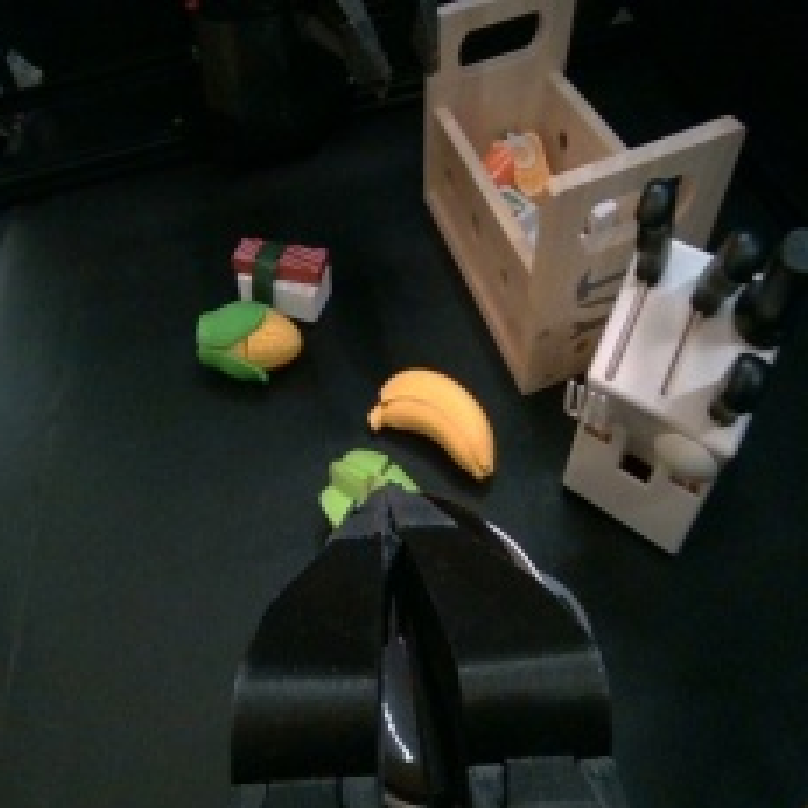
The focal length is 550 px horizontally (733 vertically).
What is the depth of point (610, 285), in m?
0.345
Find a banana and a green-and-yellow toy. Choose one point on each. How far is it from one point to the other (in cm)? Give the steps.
Banana: pixel (442, 421), depth ~ 36.2 cm
Green-and-yellow toy: pixel (250, 337), depth ~ 39.8 cm
Offset in the image plane ~ 14.2 cm
Depth offset = 39.8 - 36.2 = 3.6 cm
Straight-line distance = sqrt(offset in the image plane**2 + depth offset**2) = sqrt(14.2**2 + 3.6**2) = 14.6 cm
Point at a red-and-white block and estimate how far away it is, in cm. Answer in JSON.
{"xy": [278, 274], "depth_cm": 43.5}
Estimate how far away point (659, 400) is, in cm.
27.8
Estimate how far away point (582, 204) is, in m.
0.308
